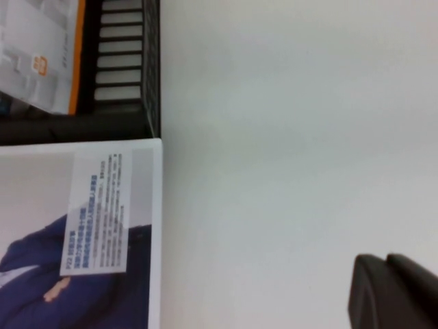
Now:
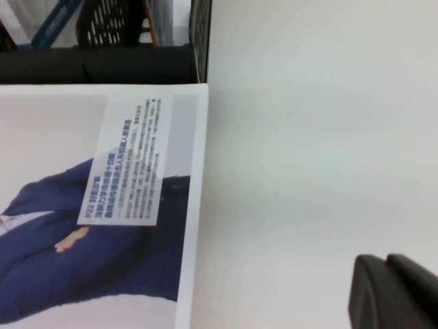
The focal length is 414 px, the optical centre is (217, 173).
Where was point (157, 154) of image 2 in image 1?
[122, 206]
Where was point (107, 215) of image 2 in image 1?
[84, 265]
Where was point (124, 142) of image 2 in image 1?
[93, 196]
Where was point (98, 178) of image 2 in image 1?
[73, 232]
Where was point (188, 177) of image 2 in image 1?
[150, 225]
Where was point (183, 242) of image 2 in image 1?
[149, 284]
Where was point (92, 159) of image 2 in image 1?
[66, 215]
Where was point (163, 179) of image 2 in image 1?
[129, 229]
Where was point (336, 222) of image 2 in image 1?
[275, 243]
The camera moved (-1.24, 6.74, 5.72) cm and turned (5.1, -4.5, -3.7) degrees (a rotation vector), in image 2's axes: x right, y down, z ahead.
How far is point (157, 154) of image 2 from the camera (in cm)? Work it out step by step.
In image 1: (122, 206)
Lens distortion: small
Corrected for the turn = (122, 206) rotated by (-5.1, 4.5, 3.7) degrees = (152, 237)
Parallax in y = 237 − 154 = 83 px
Pixels from centre = 237 − 173 = 64 px
Depth = (focal length × move down − pixels from centre × move ahead) / parallax = (414 × 6.74 − 64 × 5.72) / 83 = (2790.36 − 366.08) / 83 = 2424.28 / 83 = 29.2 cm
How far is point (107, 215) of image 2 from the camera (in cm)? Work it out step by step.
In image 1: (84, 265)
Lens distortion: small
Corrected for the turn = (84, 265) rotated by (-5.1, 4.5, 3.7) degrees = (110, 294)
Parallax in y = 294 − 215 = 79 px
Pixels from centre = 294 − 173 = 121 px
Depth = (focal length × move down − pixels from centre × move ahead) / parallax = (414 × 6.74 − 121 × 5.72) / 79 = (2790.36 − 692.12) / 79 = 2098.24 / 79 = 26.6 cm
